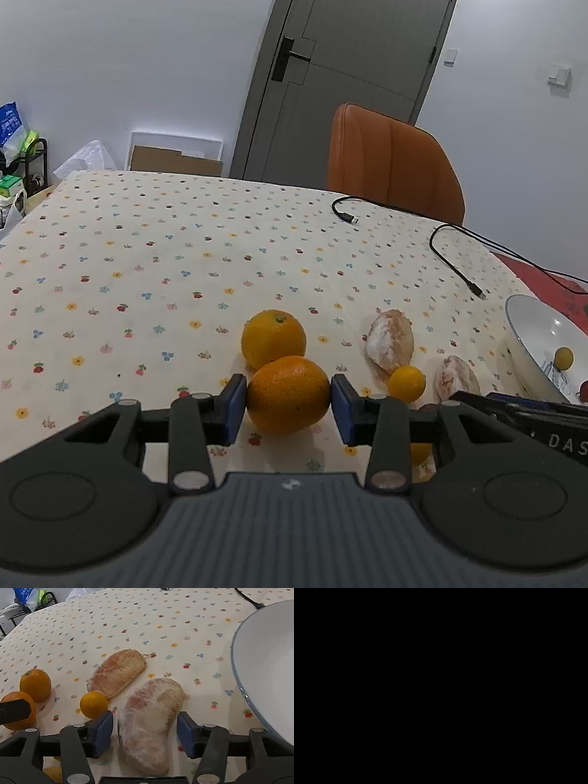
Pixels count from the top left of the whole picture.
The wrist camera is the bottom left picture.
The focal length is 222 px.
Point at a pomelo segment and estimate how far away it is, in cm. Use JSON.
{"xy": [150, 728], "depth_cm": 13.5}
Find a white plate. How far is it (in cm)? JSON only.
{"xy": [283, 651], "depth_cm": 18.5}
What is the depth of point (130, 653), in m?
0.235
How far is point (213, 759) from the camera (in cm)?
6.8
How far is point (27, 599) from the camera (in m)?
1.612
